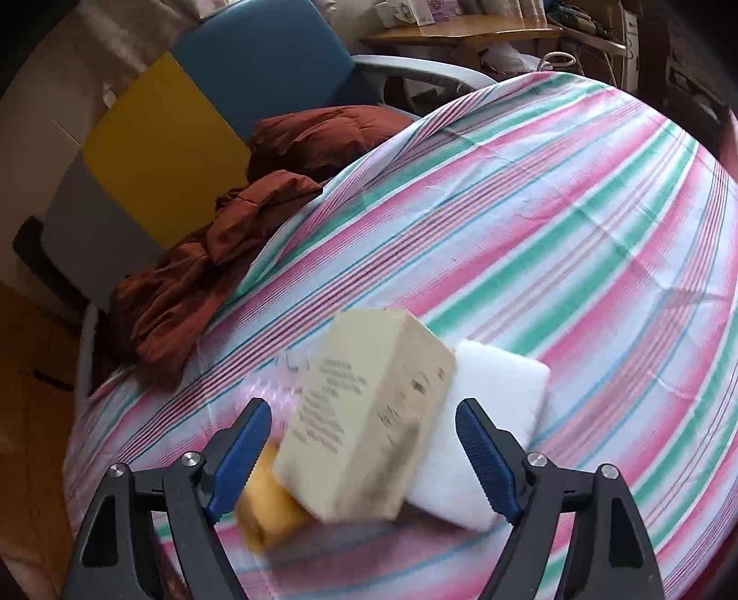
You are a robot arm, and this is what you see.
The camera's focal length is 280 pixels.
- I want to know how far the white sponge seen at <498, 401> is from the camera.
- The distance between the lens and the white sponge seen at <498, 401> is 132 mm.
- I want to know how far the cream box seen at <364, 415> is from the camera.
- The distance between the lens and the cream box seen at <364, 415> is 109 mm.
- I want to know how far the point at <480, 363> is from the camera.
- The distance between the lens and the point at <480, 363> is 143 mm.
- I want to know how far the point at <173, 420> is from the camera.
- The distance between the lens and the point at <173, 420> is 230 mm.
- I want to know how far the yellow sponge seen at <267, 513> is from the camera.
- The distance between the lens and the yellow sponge seen at <267, 513> is 117 mm.
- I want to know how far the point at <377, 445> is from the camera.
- The distance between the lens and the point at <377, 445> is 112 mm.
